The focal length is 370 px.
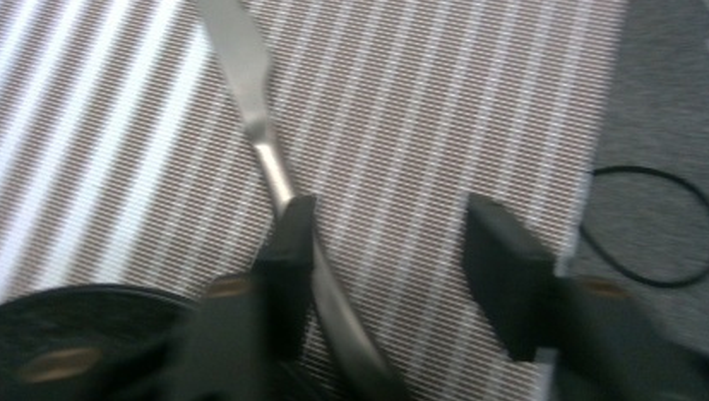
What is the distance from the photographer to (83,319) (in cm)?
11.9

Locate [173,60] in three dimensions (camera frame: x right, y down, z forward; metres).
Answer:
(-0.076, -0.059, 0.157)

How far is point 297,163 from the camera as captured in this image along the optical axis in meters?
0.141

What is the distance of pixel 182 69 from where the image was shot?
0.155 m

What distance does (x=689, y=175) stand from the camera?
2.487 ft

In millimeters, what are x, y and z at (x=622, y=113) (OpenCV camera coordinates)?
(575, -185, 791)

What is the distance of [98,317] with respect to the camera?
0.388ft

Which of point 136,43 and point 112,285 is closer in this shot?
point 112,285

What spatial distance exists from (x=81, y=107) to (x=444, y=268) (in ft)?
0.535

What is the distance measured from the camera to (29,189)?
6.04 inches

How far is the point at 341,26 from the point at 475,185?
83mm

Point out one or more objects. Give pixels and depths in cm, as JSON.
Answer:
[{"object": "striped placemat", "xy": [439, 107], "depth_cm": 14.0}, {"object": "metal knife", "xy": [250, 91], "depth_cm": 15.0}]

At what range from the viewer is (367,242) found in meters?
0.134

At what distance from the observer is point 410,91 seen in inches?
5.61

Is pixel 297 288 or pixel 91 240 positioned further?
pixel 91 240

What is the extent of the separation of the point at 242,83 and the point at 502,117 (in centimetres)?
10.2

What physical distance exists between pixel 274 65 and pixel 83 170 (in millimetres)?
90

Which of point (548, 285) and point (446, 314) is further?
point (446, 314)
